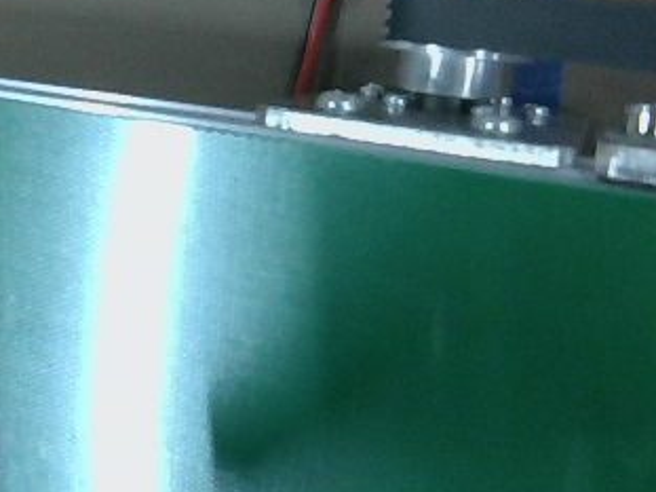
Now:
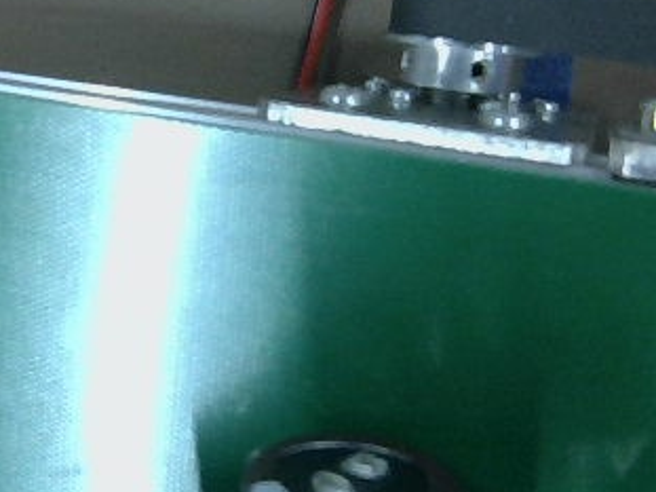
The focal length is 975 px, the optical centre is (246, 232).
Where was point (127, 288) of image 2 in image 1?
[130, 289]
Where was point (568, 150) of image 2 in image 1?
[556, 153]
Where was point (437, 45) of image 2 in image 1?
[430, 51]
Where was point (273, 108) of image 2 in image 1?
[271, 114]
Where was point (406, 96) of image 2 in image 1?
[400, 101]
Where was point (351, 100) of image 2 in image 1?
[346, 105]
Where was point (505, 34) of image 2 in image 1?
[496, 41]
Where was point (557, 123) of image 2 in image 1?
[547, 127]
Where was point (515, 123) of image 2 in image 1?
[505, 127]
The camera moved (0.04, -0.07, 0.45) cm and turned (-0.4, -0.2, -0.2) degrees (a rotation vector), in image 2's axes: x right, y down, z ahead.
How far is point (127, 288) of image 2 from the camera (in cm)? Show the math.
Match in image 1: (130, 289)
Lens distortion: small
Without the rotation = (130, 289) rotated by (0.4, 0.2, 0.2) degrees = (133, 282)
Disparity in x = 133 - 127 = 6 px, too small to triangulate
Depth: about 16.1 cm
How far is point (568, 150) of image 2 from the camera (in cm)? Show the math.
Match in image 1: (556, 153)
Lens distortion: small
Without the rotation = (556, 153) rotated by (0.4, 0.2, 0.2) degrees = (560, 147)
Disparity in x = 560 - 568 = -8 px, too small to triangulate
Depth: about 13.8 cm
